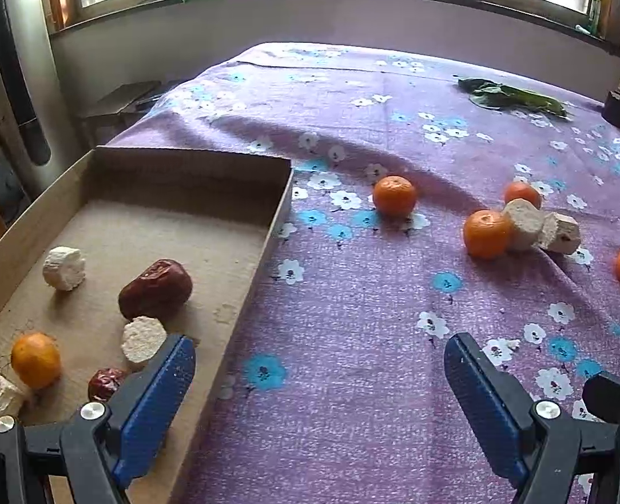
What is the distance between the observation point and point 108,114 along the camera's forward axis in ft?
3.93

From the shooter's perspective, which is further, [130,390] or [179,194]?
[179,194]

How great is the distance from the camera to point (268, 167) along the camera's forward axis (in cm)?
26.5

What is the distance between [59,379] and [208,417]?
0.10 meters

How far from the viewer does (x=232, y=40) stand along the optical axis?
1224 mm

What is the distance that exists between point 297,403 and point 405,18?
1.29m

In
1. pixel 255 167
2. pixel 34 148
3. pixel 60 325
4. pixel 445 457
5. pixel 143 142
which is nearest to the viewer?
pixel 445 457

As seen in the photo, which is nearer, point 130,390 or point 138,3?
point 130,390

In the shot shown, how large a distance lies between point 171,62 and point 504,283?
1608mm

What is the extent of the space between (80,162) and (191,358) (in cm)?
26.5

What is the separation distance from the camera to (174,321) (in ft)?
0.67

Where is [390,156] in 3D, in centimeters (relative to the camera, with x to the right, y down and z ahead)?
(7.0, -8.4, 29.5)

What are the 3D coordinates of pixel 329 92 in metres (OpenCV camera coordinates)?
(0.026, -0.223, 0.456)

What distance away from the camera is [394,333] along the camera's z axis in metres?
0.20

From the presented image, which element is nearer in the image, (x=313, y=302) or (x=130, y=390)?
(x=130, y=390)

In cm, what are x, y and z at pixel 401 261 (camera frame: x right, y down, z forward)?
(6.3, 0.7, 23.9)

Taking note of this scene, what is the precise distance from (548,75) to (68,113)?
2.29 metres

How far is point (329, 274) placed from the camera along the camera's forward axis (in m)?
0.23

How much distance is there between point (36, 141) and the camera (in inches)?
51.52

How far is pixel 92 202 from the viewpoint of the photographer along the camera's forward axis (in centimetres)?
28.5

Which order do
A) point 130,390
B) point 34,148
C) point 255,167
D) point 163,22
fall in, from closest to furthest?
point 130,390 → point 255,167 → point 163,22 → point 34,148

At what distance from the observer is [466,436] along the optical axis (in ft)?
0.50

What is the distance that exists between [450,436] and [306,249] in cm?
15.6
